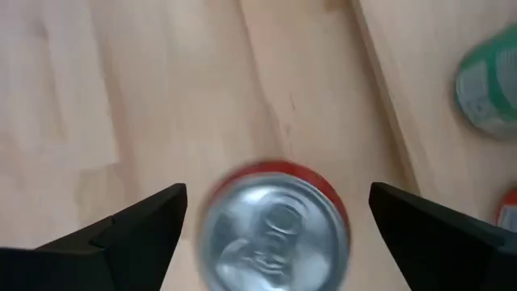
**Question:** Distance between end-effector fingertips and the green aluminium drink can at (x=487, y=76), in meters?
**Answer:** about 0.138 meters

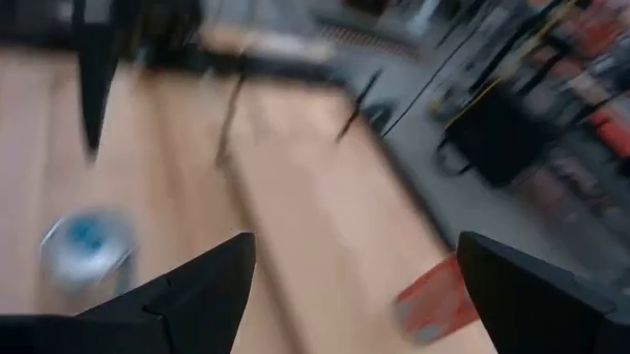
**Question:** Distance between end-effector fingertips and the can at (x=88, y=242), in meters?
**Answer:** about 0.210 meters

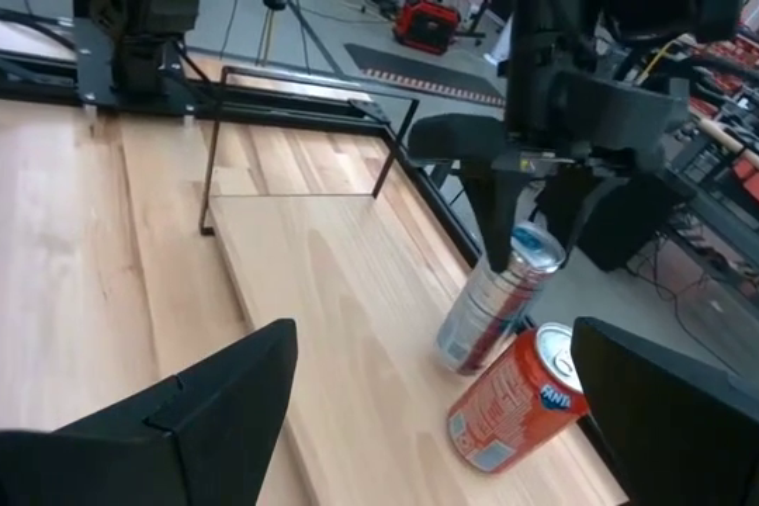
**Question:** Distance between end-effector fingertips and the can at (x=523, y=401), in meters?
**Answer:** about 0.215 meters

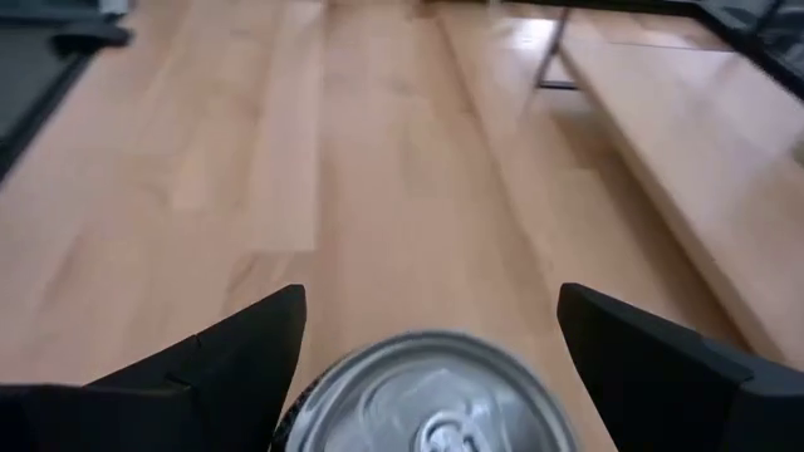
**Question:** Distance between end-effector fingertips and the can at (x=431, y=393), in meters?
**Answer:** about 0.031 meters

